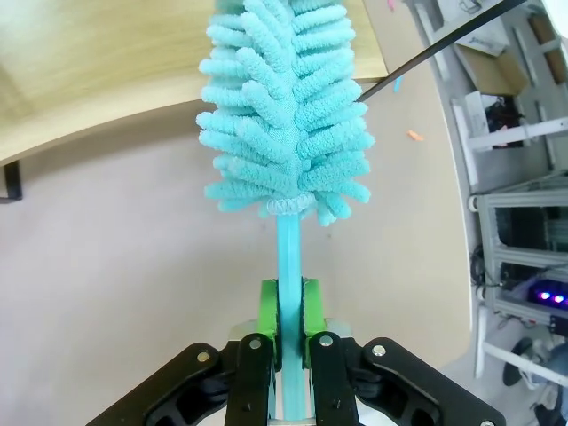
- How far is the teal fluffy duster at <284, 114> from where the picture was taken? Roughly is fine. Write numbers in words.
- Eleven centimetres
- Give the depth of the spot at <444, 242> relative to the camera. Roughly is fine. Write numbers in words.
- Forty-four centimetres
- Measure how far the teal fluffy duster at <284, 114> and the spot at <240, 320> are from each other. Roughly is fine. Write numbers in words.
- Thirty-one centimetres
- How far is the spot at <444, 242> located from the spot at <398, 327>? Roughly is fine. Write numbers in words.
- Fourteen centimetres
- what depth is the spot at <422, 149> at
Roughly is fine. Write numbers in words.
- Forty-three centimetres
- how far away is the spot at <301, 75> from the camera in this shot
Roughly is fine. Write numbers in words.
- Twelve centimetres
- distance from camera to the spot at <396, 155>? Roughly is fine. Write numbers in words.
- Forty-two centimetres
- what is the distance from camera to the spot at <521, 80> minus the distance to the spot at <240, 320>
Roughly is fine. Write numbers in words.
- One hundred sixteen centimetres
